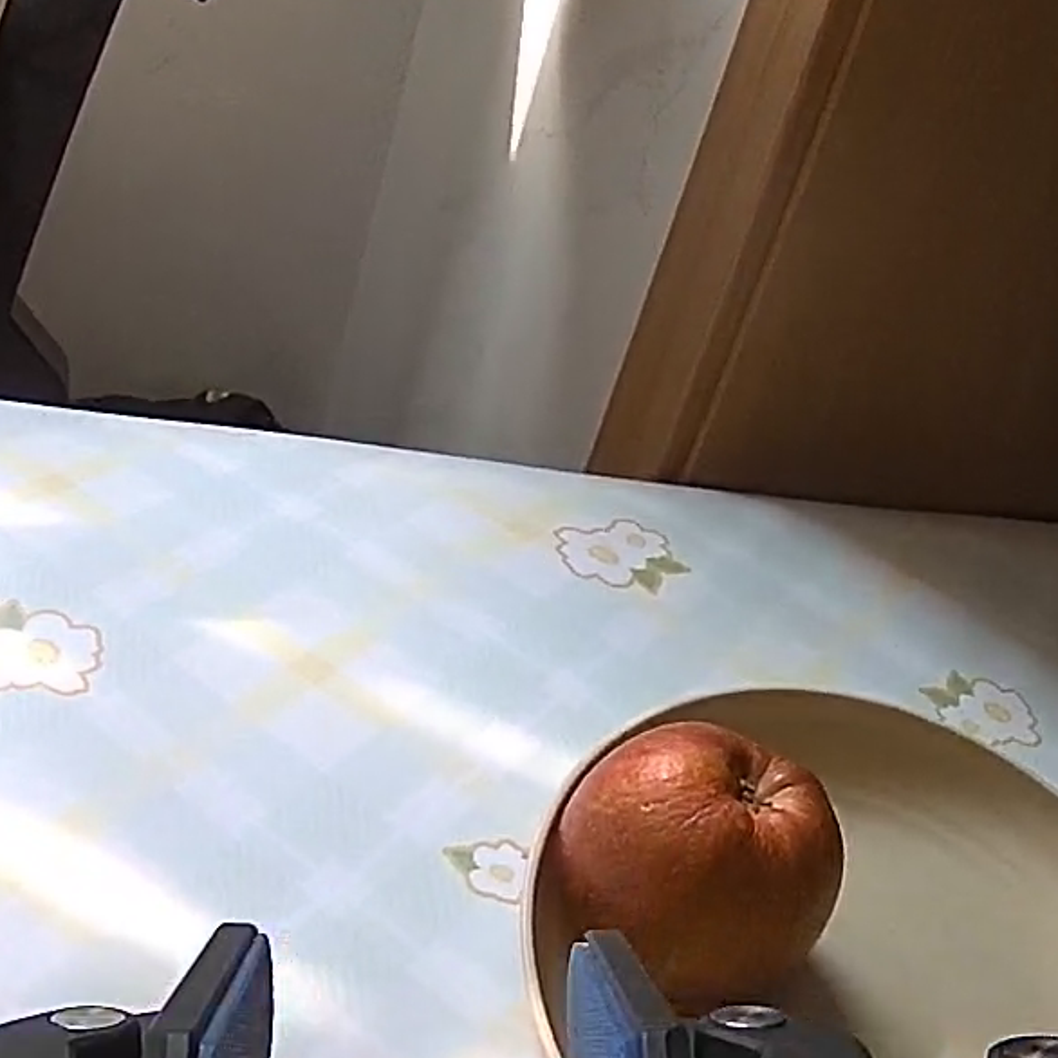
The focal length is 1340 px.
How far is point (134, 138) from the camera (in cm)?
96.2
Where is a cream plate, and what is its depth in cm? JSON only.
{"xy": [983, 919], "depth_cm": 32.8}
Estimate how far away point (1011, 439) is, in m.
0.526
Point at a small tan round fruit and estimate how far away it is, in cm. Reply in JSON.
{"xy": [703, 847], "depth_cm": 26.7}
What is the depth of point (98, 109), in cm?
94.1
